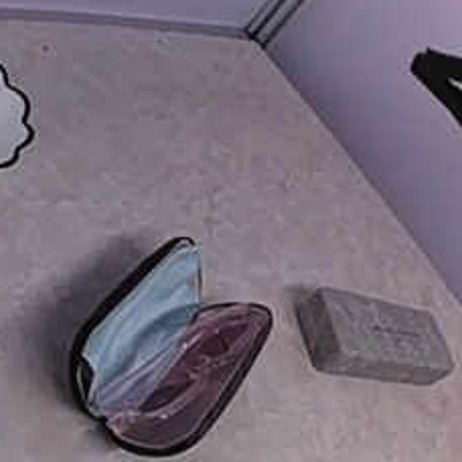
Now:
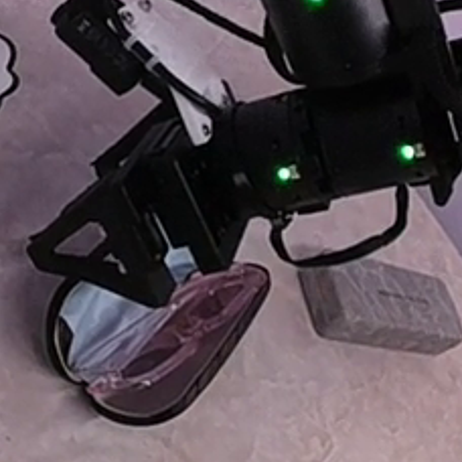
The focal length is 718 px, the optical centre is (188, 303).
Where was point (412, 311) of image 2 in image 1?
[404, 344]
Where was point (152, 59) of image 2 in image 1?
moved
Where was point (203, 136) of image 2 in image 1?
moved
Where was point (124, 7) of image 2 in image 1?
moved
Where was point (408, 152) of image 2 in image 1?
moved
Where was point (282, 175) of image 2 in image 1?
moved
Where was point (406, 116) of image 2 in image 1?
moved
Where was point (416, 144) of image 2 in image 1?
moved
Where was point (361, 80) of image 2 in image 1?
moved
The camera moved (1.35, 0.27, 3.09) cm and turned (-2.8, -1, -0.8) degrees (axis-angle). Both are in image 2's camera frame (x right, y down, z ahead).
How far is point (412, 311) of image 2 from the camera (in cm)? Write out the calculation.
Same point in image 1: (404, 344)
Lens distortion: too large to triangulate
Estimated depth ≈ 57.0 cm
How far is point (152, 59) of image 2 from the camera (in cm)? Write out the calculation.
Same point in image 1: it moved, so can't triangulate
Estimated depth ≈ 31.1 cm
